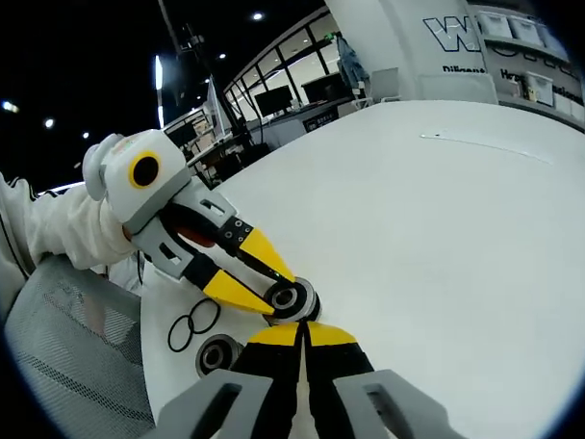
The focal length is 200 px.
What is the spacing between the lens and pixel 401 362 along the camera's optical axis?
0.08 metres

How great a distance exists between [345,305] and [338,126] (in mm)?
637

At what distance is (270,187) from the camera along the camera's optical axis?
0.38m

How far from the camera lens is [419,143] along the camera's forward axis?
299 millimetres

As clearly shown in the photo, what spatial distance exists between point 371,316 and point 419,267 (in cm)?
5.2

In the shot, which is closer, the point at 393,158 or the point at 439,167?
the point at 439,167

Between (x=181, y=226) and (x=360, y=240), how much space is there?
16.9 cm

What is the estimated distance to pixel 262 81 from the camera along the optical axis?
13.976 ft

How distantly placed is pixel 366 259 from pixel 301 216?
0.11 metres

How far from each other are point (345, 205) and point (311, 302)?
0.14m

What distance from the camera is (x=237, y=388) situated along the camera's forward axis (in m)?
0.05

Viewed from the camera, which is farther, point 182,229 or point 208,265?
point 182,229

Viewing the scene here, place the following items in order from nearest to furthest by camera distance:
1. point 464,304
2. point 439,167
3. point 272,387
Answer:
point 272,387 → point 464,304 → point 439,167

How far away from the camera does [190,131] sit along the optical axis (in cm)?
319.4

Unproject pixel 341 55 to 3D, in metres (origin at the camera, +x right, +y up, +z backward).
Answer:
(0.543, 1.904, -1.740)

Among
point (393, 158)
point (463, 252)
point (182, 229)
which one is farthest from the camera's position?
point (393, 158)

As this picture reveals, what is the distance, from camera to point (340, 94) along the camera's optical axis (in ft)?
7.17

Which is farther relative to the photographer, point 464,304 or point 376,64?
point 376,64

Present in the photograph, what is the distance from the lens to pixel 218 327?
0.15m

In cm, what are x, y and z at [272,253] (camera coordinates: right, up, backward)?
(-1.4, -2.5, -14.5)

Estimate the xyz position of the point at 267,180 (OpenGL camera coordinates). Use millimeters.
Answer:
(-54, 82, -422)

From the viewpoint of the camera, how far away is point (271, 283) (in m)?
0.18

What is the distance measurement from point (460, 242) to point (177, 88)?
0.97m
